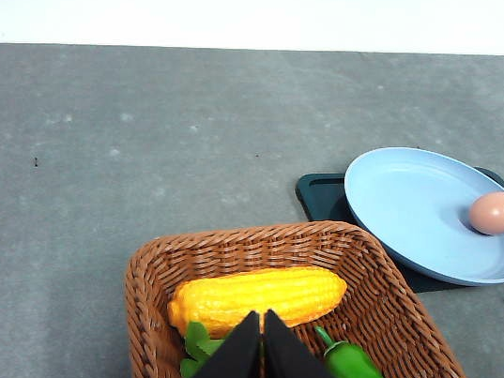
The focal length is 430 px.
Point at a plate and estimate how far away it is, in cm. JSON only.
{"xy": [410, 195], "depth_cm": 49.6}
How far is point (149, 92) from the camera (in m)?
0.58
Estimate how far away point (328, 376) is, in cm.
8.7
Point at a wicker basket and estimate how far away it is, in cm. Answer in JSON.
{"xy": [381, 316], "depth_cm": 32.3}
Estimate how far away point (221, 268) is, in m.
0.33
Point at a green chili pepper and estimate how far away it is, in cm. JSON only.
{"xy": [350, 364], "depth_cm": 28.7}
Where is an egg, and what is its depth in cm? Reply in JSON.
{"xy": [497, 211], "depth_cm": 43.8}
